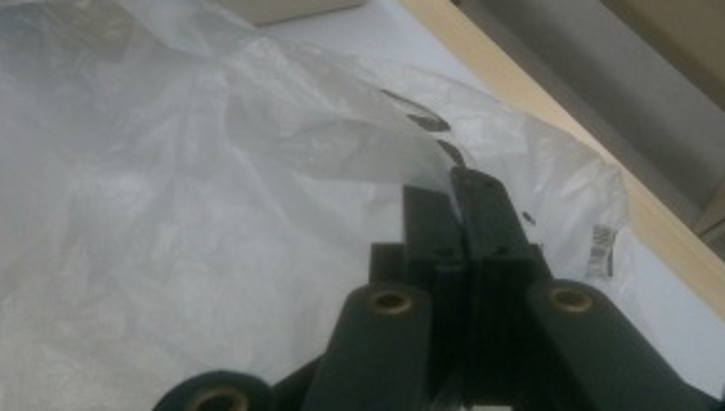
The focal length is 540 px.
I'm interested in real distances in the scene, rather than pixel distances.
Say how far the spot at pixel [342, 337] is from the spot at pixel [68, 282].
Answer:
It comes to 216 mm.
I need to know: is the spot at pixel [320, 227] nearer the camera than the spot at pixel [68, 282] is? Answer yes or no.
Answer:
No.
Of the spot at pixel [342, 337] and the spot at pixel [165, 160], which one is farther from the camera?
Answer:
The spot at pixel [165, 160] sits farther back.
